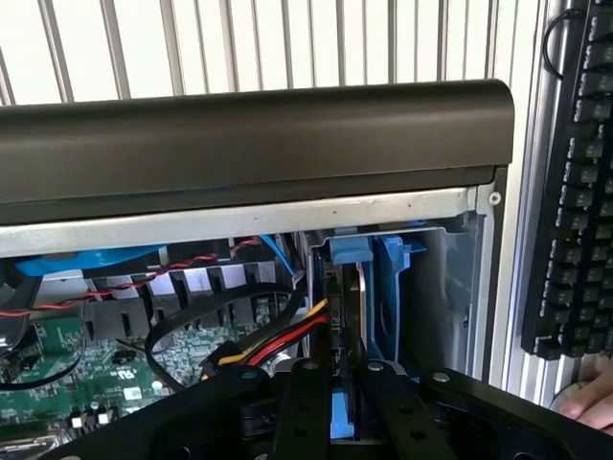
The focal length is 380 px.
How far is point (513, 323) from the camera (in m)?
0.370
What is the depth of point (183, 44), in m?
0.274
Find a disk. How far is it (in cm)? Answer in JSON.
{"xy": [347, 251], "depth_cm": 15.2}
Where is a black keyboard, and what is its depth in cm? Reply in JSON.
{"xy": [575, 193], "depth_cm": 30.1}
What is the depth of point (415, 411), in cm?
8.1
